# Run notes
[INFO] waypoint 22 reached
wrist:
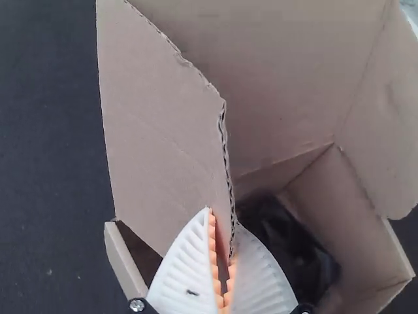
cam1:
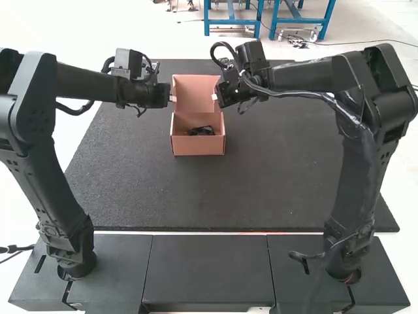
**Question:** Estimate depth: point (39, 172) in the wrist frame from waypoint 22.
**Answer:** 26.2 cm.

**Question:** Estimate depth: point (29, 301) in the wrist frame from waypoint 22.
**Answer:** 21.1 cm.

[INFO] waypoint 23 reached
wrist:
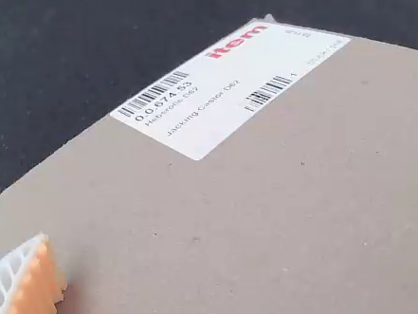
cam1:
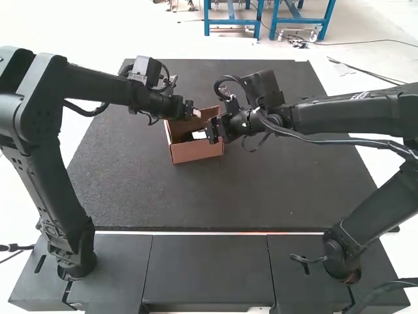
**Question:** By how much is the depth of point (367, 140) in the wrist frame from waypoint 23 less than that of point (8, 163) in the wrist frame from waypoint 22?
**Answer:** 10.6 cm.

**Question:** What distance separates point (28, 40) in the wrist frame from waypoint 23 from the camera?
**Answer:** 26.0 cm.

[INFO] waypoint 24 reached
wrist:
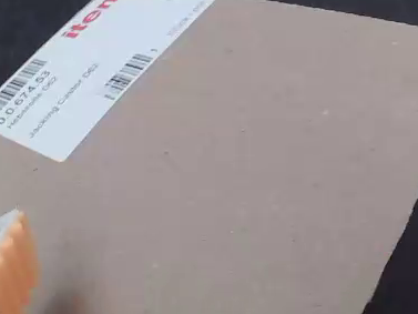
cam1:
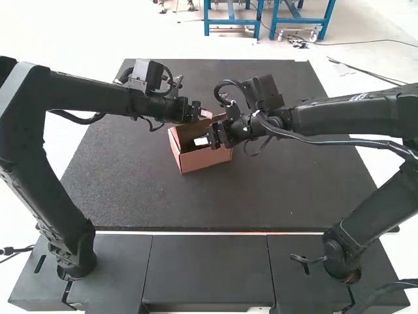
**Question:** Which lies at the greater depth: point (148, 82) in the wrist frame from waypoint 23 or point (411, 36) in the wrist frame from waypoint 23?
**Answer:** Point (411, 36) in the wrist frame from waypoint 23.

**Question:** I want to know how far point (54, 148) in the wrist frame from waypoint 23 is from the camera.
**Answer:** 24.5 cm.

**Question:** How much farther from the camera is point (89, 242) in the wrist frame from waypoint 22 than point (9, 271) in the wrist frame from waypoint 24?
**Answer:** 13.5 cm.

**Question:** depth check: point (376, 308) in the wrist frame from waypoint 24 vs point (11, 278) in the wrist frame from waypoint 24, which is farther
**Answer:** Point (376, 308) in the wrist frame from waypoint 24.

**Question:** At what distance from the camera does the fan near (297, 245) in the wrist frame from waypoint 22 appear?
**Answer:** 27.6 cm.

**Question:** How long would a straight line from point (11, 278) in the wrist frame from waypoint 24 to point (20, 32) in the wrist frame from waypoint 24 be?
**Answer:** 19.4 cm.

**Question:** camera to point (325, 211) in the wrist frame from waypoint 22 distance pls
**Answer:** 28.2 cm.

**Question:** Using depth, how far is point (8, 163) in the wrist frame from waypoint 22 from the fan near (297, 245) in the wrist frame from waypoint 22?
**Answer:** 25.2 cm.

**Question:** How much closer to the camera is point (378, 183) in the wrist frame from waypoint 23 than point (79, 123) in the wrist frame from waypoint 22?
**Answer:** 16.1 cm.

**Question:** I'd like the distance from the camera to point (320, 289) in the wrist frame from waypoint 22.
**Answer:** 26.4 cm.

